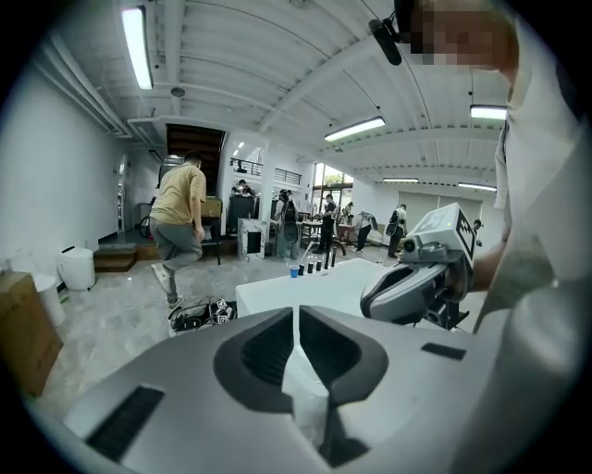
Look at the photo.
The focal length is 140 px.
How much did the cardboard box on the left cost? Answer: I can't tell from the photo.
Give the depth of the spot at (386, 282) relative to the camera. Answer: roughly 153mm
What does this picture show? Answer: It shows a large white-walled indoor workspace with several people in it, seen past a grey gripper in the foreground.
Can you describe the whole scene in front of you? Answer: I'm looking through a wide-angle camera into a bright room with a ribbed white ceiling, long lights and a pale floor. A person in a tan shirt is on the left, more people stand further back, and someone in a light top is close by on the right. A white table with a few small items on it is just beyond my gripper, and a cardboard box sits at the left edge.
